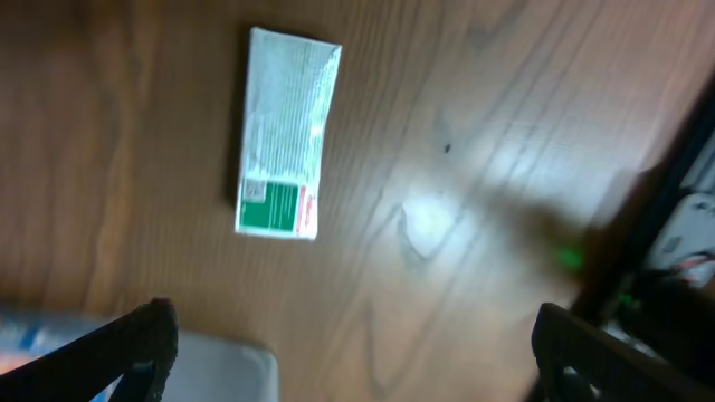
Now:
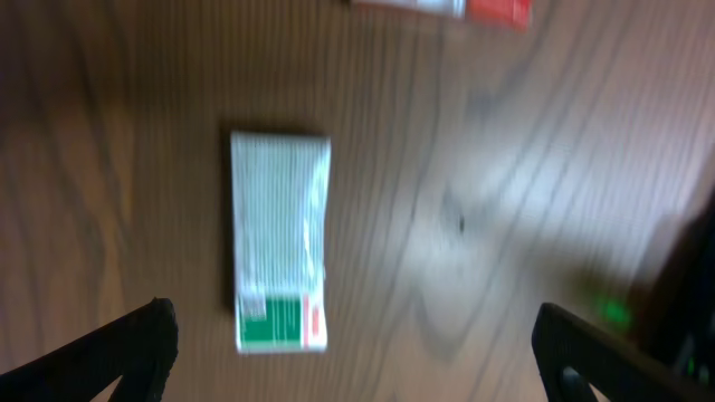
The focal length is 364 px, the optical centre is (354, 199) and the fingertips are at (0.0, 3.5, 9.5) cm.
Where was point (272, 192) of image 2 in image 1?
[284, 84]
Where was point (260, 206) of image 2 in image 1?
[272, 96]
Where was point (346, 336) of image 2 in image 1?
[333, 240]
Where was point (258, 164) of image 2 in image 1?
[275, 56]
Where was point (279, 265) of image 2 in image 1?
[283, 155]
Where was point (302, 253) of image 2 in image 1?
[305, 146]
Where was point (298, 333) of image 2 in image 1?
[292, 220]
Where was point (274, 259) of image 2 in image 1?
[279, 148]
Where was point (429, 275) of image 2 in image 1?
[413, 192]
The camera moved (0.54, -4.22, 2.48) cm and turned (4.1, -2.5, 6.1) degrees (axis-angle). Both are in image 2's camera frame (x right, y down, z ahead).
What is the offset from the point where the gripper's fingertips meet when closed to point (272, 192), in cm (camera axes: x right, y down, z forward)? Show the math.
Match in image 1: (284, 84)
Lens distortion: small
Without the rotation = (284, 84) rotated by (-4.1, 2.5, -6.1) degrees = (291, 120)
Shift in y = 120 − 192 = -72 px
Pixels from centre = 120 − 199 = -79 px
Depth = (focal length × move down − pixels from centre × move ahead) / shift = (364 × (-4.22) − (-79) × 2.48) / (-72) = (-1536.08 − (-195.92)) / (-72) = -1340.16 / (-72) = 18.6 cm
Right of the camera = (x − centre x) × depth / focal length = (272 − 354) × 18.6 / 364 = -4.2 cm
Down from the camera = (y − centre y) × depth / focal length = (192 − 199) × 18.6 / 364 = -0.4 cm
Offset = (right, down, depth) − fingertips = (-4.2, -0.4, 18.6) − (0.0, 3.5, 9.5) = (-4.2, -3.9, 9.1) cm
If I closed now, would that point be between the fingertips? no
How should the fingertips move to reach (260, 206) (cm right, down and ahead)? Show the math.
Match in image 1: (272, 96)
Lens distortion: small
Without the rotation = (272, 96) rotated by (-4.1, 2.5, -6.1) degrees = (281, 133)
Shift in y = 133 − 206 = -73 px
Pixels from centre = 133 − 199 = -66 px
Depth = (focal length × move down − pixels from centre × move ahead) / shift = (364 × (-4.22) − (-66) × 2.48) / (-73) = (-1536.08 − (-163.68)) / (-73) = -1372.4 / (-73) = 18.8 cm
Right of the camera = (x − centre x) × depth / focal length = (260 − 354) × 18.8 / 364 = -4.9 cm
Down from the camera = (y − centre y) × depth / focal length = (206 − 199) × 18.8 / 364 = 0.4 cm
Offset = (right, down, depth) − fingertips = (-4.9, 0.4, 18.8) − (0.0, 3.5, 9.5) = (-4.9, -3.1, 9.3) cm
If I closed now, would that point be between the fingertips? no
